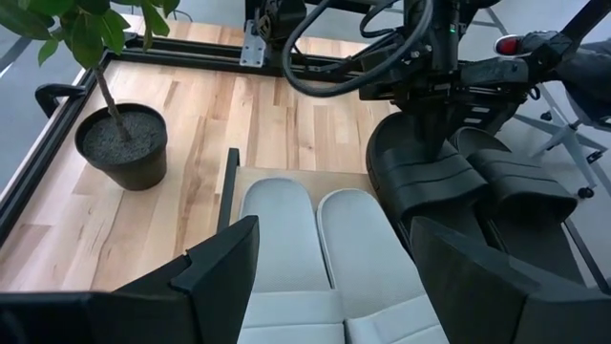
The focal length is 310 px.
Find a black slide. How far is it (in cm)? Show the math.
Position in the image: (482, 190)
Edge pixels: (370, 175), (570, 213)
Size in pixels = √((570 − 370)² + (213 − 175)²) = 204 px
Real size ≈ 24.4 cm
Distance from the camera = focal length × real size ÷ size in pixels = 310 × 24.4 ÷ 204 = 37.1 cm
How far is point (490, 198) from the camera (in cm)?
36.7
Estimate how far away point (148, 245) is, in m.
0.461
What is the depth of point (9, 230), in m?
0.444
